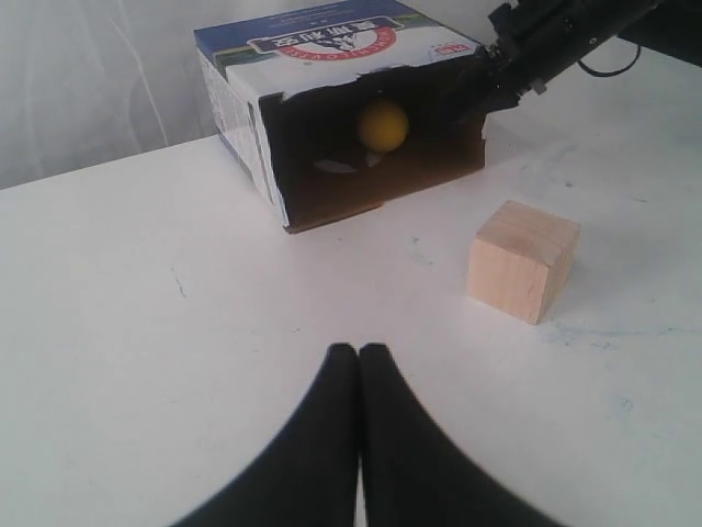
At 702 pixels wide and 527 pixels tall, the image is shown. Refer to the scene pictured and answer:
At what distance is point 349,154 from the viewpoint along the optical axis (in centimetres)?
61.9

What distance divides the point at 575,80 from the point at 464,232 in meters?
0.410

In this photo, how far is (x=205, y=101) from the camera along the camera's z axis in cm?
72.1

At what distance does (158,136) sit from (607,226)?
0.549 metres

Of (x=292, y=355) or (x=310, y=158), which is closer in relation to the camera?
(x=292, y=355)

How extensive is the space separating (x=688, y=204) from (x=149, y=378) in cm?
50.3

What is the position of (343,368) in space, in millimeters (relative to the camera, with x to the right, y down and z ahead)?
(-1, 24, 102)

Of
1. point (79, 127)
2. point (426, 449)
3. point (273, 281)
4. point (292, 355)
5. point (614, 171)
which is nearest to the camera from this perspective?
point (426, 449)

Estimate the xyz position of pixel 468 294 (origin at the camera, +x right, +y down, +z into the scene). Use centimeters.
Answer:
(9.7, 4.5, 43.7)

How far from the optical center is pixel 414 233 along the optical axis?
19.97 inches

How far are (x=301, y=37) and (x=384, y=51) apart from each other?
96 mm

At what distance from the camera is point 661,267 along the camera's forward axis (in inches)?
17.85

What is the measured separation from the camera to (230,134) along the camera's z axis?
58.7cm

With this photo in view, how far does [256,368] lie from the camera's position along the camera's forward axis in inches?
15.36

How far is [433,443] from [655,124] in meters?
0.699

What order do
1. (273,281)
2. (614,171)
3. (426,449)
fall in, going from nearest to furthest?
(426,449)
(273,281)
(614,171)

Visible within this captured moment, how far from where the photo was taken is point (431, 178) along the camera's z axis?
567 mm

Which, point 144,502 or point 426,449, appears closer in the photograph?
point 426,449

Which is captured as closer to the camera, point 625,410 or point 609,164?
point 625,410

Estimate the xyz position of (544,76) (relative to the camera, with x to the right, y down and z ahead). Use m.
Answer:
(0.155, -0.129, 0.431)

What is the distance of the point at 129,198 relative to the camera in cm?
58.9

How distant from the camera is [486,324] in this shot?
16.21 inches

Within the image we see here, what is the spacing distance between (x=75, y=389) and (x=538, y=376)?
1.059 ft
